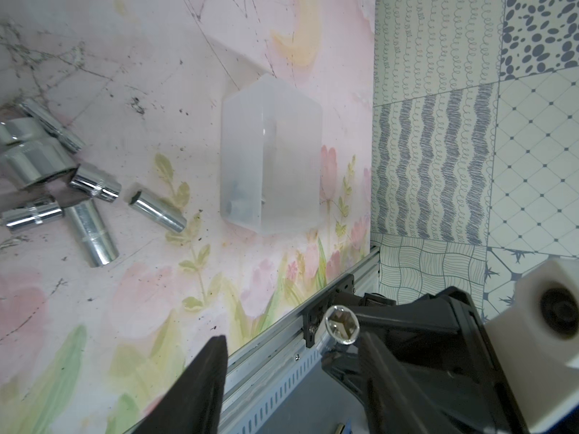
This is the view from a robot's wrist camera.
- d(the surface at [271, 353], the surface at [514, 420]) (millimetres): 299
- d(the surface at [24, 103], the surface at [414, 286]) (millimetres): 809
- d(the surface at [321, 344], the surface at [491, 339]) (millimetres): 107
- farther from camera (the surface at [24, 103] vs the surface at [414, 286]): surface at [414, 286]
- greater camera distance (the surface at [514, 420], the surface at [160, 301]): surface at [160, 301]
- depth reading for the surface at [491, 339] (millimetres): 149
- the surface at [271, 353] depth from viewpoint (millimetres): 372
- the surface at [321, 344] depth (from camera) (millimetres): 137
